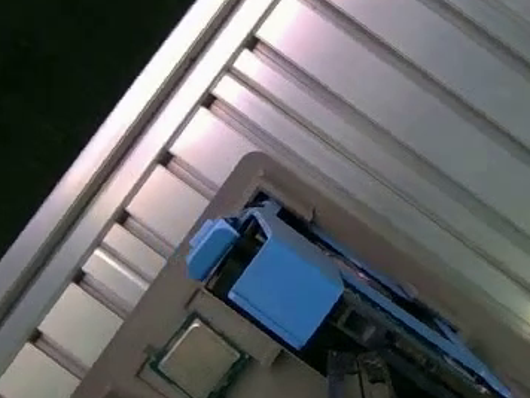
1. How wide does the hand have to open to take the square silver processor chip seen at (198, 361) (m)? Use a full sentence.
The estimated width of the square silver processor chip seen at (198, 361) is 0.034 m.
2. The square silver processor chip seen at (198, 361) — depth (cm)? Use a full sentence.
The depth of the square silver processor chip seen at (198, 361) is 29.7 cm.
